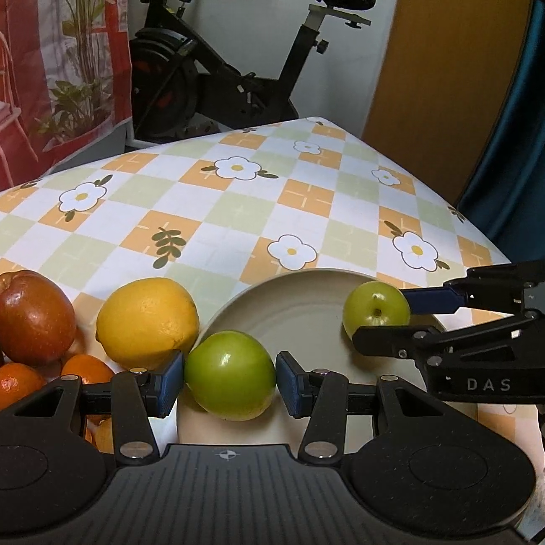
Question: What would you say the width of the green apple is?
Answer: Close to 4.2 cm.

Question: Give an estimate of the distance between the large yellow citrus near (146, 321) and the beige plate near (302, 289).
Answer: I get 11.4 cm.

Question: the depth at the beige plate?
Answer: Approximately 22.2 cm.

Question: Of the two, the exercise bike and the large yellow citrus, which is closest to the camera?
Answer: The large yellow citrus, it seems.

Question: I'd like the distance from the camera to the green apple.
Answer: Its depth is about 13.5 cm.

